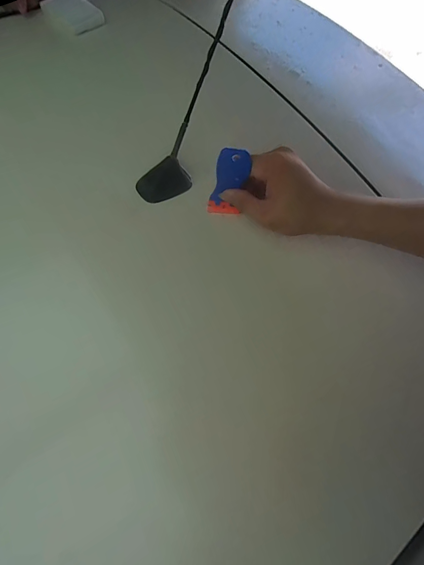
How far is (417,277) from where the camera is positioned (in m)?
0.430

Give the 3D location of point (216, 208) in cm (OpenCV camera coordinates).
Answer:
(0.5, -9.2, 40.0)

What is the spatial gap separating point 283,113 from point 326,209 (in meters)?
0.232

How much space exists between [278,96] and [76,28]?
34.3cm

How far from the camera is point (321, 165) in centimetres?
46.2

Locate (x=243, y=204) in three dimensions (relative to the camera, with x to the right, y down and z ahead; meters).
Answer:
(0.035, -0.089, 0.364)

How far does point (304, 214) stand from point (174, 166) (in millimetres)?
167

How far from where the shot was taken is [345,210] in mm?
332

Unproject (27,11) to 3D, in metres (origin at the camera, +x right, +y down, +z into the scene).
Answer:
(-0.311, -0.457, 0.530)

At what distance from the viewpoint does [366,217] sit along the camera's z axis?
0.330 metres

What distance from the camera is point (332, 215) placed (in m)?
0.336

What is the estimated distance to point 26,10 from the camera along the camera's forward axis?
529 millimetres

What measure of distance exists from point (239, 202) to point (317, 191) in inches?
3.31

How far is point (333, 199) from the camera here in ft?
1.096

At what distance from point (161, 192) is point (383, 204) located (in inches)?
9.71

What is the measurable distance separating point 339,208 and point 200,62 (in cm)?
38.7

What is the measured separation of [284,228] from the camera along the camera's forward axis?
1.163 ft

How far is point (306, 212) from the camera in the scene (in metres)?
0.341
